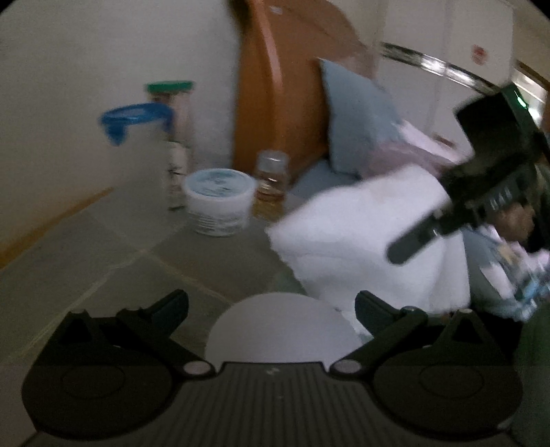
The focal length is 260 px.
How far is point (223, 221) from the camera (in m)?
0.325
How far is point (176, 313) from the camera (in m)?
0.114
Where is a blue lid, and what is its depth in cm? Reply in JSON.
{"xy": [115, 120], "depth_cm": 19.3}
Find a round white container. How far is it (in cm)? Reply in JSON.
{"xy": [220, 196], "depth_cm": 31.4}
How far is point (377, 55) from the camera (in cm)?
245.2
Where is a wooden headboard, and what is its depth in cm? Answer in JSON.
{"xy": [281, 104], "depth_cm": 48.7}
